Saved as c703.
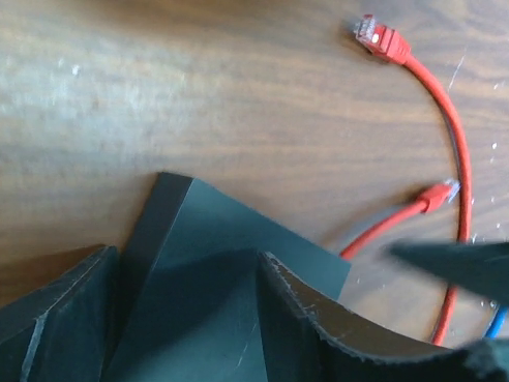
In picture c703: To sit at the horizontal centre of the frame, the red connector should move left.
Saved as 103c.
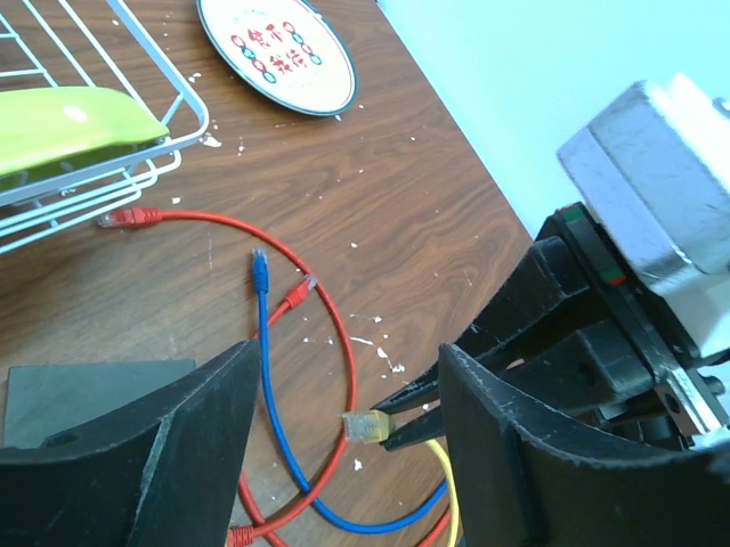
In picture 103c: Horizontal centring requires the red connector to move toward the right.
